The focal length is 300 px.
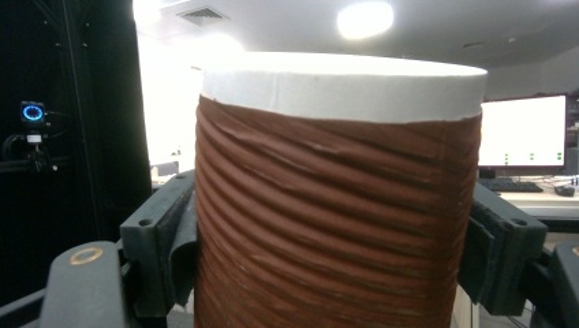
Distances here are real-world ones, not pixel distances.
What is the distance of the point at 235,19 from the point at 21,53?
211.0cm

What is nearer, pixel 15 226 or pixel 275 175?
pixel 275 175

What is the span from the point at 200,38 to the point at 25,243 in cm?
280.4

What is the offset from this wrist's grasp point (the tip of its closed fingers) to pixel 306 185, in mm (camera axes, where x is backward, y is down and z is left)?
(62, -3, 6)

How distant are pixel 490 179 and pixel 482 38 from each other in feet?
8.638

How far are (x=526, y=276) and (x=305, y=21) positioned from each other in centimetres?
317.0

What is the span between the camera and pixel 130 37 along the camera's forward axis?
3.964ft

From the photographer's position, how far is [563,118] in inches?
55.28

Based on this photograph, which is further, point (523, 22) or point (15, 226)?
point (523, 22)

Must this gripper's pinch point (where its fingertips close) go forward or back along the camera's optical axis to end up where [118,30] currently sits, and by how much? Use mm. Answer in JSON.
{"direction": "forward", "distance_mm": 1091}

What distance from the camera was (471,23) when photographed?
308.5 cm

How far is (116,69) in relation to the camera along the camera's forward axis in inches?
48.13

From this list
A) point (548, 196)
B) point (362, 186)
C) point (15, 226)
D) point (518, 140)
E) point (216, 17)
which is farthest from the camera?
point (216, 17)

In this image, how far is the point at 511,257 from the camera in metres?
0.067

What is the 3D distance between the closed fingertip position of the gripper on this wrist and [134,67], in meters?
1.350

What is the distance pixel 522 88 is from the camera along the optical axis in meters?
4.040

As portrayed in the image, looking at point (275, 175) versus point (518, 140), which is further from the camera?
point (518, 140)

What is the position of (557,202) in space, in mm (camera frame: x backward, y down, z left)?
(-1162, 152, -1058)

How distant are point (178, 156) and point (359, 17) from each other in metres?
2.754

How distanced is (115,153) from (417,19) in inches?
120.10

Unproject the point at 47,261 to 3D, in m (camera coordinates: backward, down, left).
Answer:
(-1.169, 0.387, 0.961)

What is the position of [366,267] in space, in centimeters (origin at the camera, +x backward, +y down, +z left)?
(-5.3, 1.8, -1.4)

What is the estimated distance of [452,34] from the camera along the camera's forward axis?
331.6cm

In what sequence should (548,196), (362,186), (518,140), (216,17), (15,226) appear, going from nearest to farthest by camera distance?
(362,186) < (15,226) < (548,196) < (518,140) < (216,17)

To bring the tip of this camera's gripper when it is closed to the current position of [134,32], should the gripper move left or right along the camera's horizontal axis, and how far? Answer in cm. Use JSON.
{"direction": "left", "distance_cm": 64.1}

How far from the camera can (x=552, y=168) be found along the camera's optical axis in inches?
56.79

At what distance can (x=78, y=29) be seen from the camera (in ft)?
3.909
